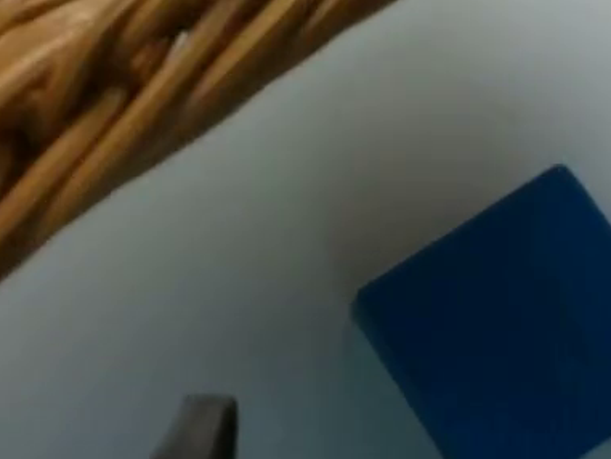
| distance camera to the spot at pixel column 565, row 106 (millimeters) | 253 |
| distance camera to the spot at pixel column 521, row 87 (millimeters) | 254 |
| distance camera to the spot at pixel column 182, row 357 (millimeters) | 241 |
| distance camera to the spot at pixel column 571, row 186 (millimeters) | 195 |
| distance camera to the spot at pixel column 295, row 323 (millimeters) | 243 |
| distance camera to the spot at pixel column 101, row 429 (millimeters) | 238 |
